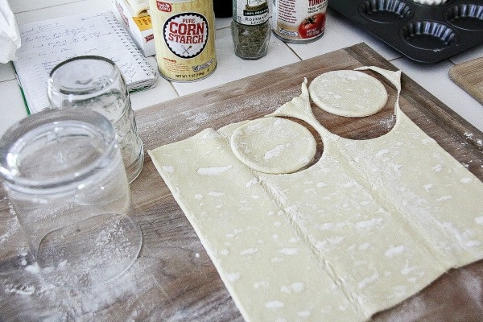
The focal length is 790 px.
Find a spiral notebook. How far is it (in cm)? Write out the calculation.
Pixel: (73, 45)
Edges: (14, 61), (136, 47)
Size in the image = sqrt((136 - 14)**2 + (61 - 47)**2) = 123 px
Actual size ~ 15.3 cm
Depth = focal length * actual size / size in the image = 790 * 15.3 / 123 = 98.3 cm
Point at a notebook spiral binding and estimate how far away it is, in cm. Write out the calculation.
Pixel: (128, 42)
Edges: (106, 12), (153, 75)
Size in the image = sqrt((153 - 106)**2 + (75 - 12)**2) = 79 px
Actual size ~ 9.9 cm
Depth = focal length * actual size / size in the image = 790 * 9.9 / 79 = 99.0 cm
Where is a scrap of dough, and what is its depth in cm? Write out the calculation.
Pixel: (274, 145)
Edges: (230, 141), (315, 149)
Size in the image = sqrt((315 - 230)**2 + (149 - 141)**2) = 85 px
Actual size ~ 8.9 cm
Depth = focal length * actual size / size in the image = 790 * 8.9 / 85 = 82.7 cm
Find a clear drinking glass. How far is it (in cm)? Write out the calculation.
Pixel: (101, 99)
Edges: (65, 60), (142, 163)
Size in the image = sqrt((142 - 65)**2 + (163 - 60)**2) = 129 px
Actual size ~ 12.4 cm
Depth = focal length * actual size / size in the image = 790 * 12.4 / 129 = 75.9 cm
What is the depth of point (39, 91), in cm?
90.8
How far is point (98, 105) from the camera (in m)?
0.765
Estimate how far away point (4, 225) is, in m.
0.757
